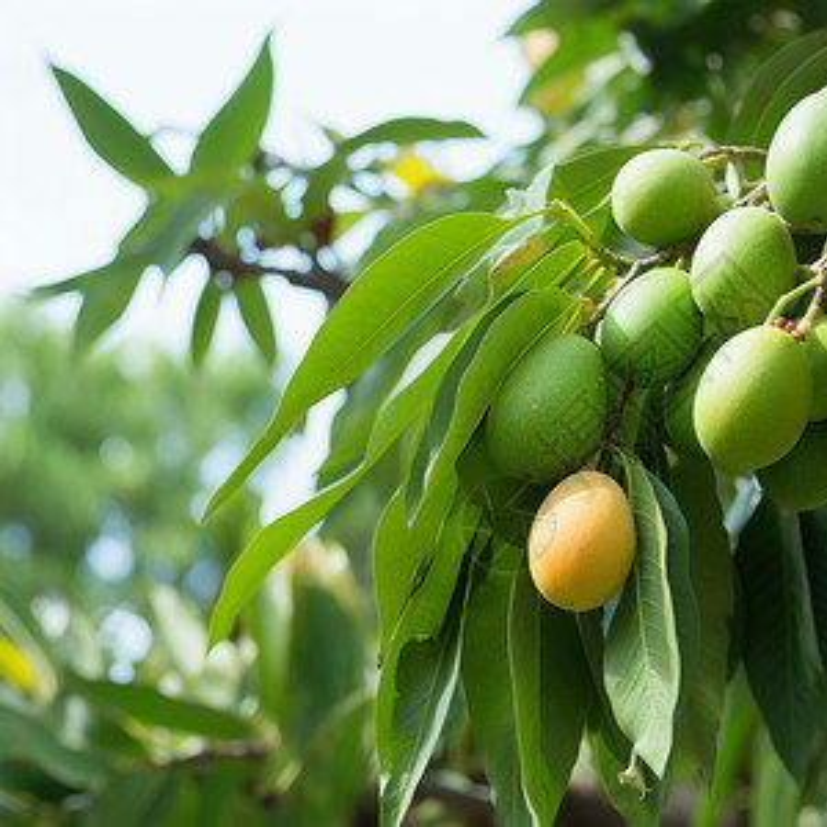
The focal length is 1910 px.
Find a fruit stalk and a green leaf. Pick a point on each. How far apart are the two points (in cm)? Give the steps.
Fruit stalk: at (588, 235), depth ≈ 106.0 cm
Green leaf: at (447, 450), depth ≈ 97.3 cm
Offset across the image ≈ 13.7 cm
Depth offset = 106.0 - 97.3 = 8.7 cm
Total distance = sqrt(offset across the image^2 + depth offset^2) = sqrt(13.7^2 + 8.7^2) = 16.2 cm
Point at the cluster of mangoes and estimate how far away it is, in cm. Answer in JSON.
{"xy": [762, 356], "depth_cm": 94.0}
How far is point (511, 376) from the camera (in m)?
1.01
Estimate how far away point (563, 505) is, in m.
0.97
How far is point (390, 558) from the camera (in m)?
1.01
